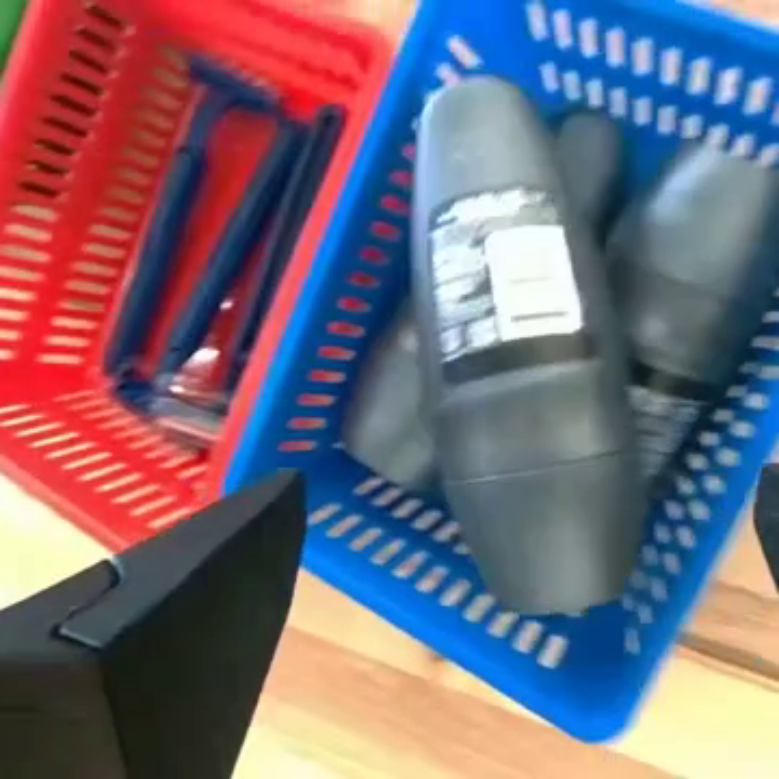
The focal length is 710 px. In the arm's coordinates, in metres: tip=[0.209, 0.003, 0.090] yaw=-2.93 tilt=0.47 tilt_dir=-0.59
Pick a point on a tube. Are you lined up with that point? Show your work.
Tube: at (516, 349)
Spot straight below the gripper: (589, 480)
Error right in the image ≈ -0.013 m
Error up in the image ≈ 0.025 m
Image right, in the arm's axes = (cos(yaw), sin(yaw)) = (cos(-2.93), sin(-2.93)) = (-0.978, -0.210)
Image up, in the arm's axes = (-sin(yaw), cos(yaw)) = (0.210, -0.978)
Move = error right × image right + error up × image up = -0.013 × (-0.978, -0.210) + 0.025 × (0.210, -0.978) = (0.018, -0.022) m
Goal = tip + move = (0.209, 0.003) + (0.018, -0.022) = (0.227, -0.019) m
Distance to move = √(0.018² + (-0.022)²) = 0.028 m
Lined up (within 0.02 m)? 0.028 ≥ 0.02, so no
